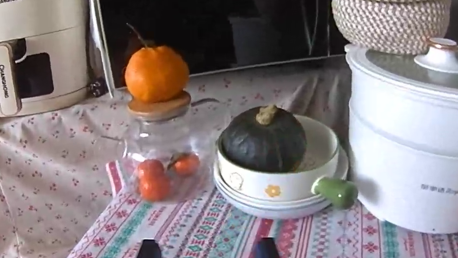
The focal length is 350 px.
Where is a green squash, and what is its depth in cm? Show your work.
Location: (266, 139)
Endpoints: (230, 123), (302, 157)
Span in pixels = sqrt((302 - 230)^2 + (157 - 123)^2) = 80 px
True span: about 9.8 cm
Distance = focal length * true span / span in pixels = 350 * 9.8 / 80 = 42.9 cm
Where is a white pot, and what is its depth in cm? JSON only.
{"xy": [450, 100], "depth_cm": 25.9}
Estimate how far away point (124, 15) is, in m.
0.488
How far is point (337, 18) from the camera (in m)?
0.411
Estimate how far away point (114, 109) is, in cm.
60.0
